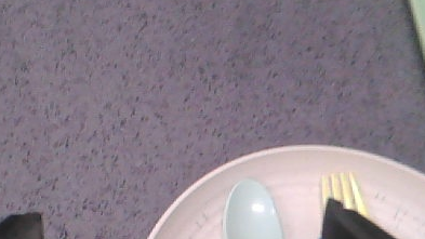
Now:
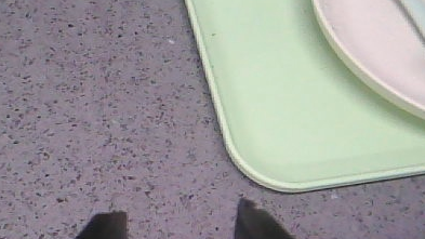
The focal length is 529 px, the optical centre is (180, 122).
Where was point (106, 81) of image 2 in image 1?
[340, 101]
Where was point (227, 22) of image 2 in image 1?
out of view
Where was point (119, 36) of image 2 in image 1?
[352, 63]
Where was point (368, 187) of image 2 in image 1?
out of view
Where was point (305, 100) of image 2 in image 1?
out of view
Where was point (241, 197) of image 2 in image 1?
out of view
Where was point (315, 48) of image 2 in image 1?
out of view
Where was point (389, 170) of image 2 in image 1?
out of view
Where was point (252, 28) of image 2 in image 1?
out of view
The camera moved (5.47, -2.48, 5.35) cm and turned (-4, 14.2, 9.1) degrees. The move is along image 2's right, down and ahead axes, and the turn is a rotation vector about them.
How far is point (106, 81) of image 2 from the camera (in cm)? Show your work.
In image 1: (340, 101)
Lens distortion: small
Without the rotation = (340, 101) rotated by (4, -14.2, -9.1) degrees = (197, 51)
Parallax in x = 197 - 106 = 91 px
Pixels from centre = 197 - 180 = 17 px
Depth = (focal length × move right - pixels from centre × move ahead) / parallax = (529 × 5.47 - 17 × 5.35) / 91 = (2893.63 - 90.95) / 91 = 2802.68 / 91 = 30.8 cm
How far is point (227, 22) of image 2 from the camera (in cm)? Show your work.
In image 1: out of view, so can't triangulate
Depth by eye ≈ 34.5 cm
